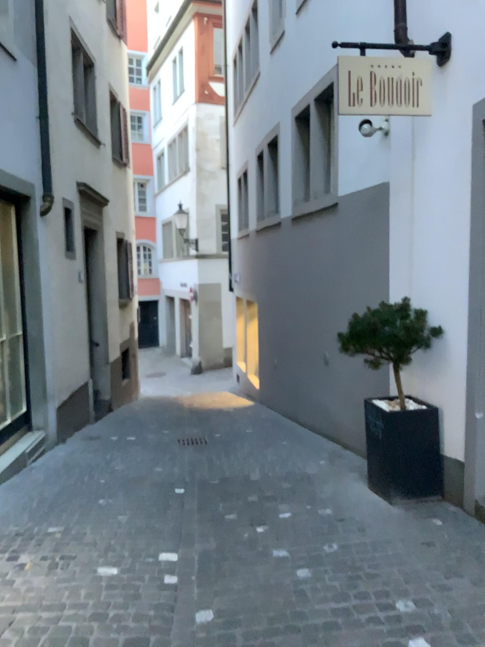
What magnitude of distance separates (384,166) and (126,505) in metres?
3.37

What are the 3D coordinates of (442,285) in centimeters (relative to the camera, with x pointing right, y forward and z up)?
(149, 403, 23)

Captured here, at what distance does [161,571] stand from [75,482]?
199 centimetres

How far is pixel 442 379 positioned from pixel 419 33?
265 cm

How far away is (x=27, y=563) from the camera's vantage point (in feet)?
10.2

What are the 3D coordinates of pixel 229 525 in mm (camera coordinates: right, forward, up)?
(-80, 3754, -1449)

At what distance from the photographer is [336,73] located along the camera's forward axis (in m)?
3.84

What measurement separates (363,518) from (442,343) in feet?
4.56

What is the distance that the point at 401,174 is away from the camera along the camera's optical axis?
4.50 m

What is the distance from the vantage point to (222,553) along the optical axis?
3.28 metres

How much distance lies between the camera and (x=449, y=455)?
3.99 m

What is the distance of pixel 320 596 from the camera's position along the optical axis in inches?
106

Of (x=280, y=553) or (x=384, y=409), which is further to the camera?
(x=384, y=409)

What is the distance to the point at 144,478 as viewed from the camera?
4.97 m

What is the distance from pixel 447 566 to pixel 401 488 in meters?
1.12

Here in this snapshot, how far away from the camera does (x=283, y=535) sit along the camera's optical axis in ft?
11.5

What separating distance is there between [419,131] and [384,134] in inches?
18.2

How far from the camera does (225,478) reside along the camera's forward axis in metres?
4.97

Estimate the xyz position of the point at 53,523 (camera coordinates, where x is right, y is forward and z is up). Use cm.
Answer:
(-131, 377, -144)
